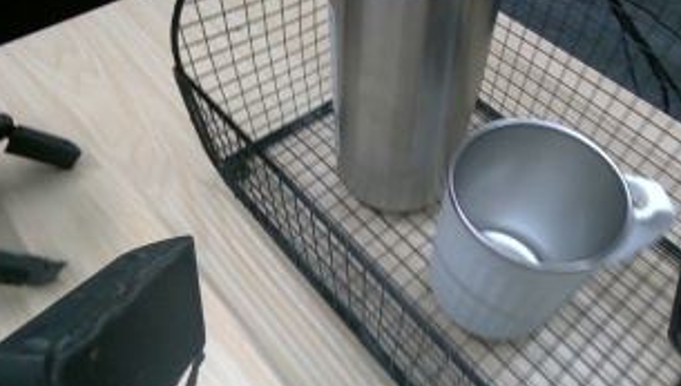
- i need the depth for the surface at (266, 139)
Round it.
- Roughly 0.38m
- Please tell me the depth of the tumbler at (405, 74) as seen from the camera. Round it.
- Roughly 0.24m
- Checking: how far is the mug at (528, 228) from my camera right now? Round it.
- Roughly 0.31m
